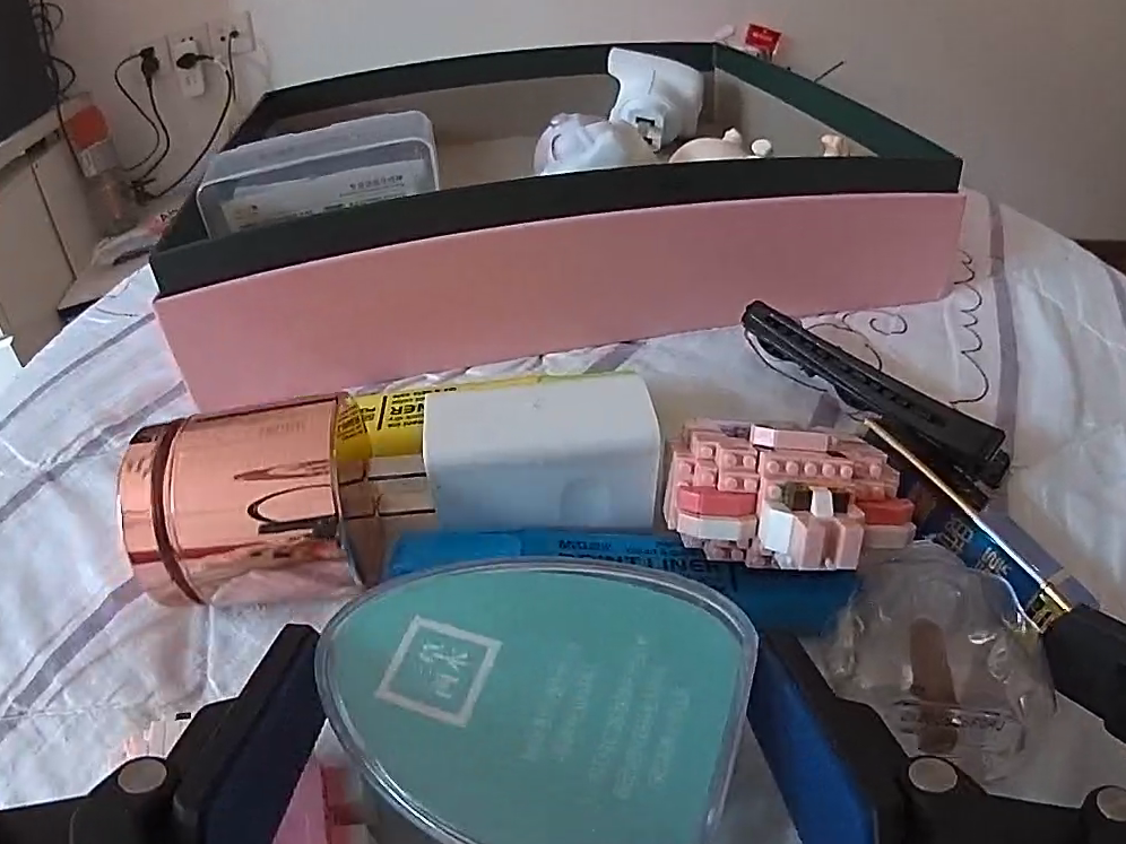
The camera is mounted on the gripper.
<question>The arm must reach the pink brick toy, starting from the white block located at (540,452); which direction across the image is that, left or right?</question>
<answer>right</answer>
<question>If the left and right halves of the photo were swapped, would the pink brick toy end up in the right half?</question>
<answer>no</answer>
